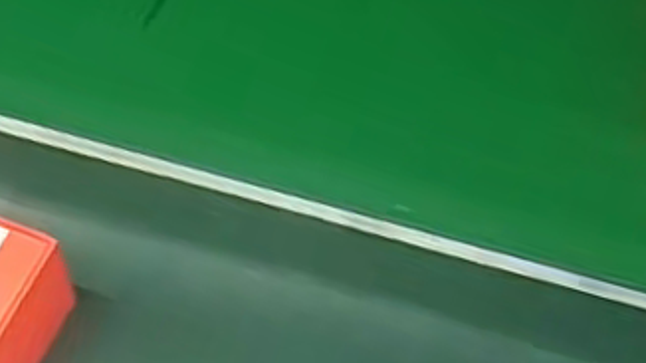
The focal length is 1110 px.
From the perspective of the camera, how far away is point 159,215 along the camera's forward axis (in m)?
0.55

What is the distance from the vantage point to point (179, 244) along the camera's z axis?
1.775 feet

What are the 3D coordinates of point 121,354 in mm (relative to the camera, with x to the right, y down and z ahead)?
(-89, 76, 509)

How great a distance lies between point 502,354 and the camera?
0.51 metres

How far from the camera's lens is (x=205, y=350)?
0.51 m

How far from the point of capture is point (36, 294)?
1.553ft

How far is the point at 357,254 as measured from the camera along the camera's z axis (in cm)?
53.9

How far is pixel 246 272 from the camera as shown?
0.54 metres

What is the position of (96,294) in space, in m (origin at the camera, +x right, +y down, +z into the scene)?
(-0.104, 0.051, 0.524)

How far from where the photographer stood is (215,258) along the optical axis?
539 mm

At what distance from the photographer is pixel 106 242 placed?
539 mm

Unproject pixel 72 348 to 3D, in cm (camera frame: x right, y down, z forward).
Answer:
(-11.1, 7.4, 51.0)
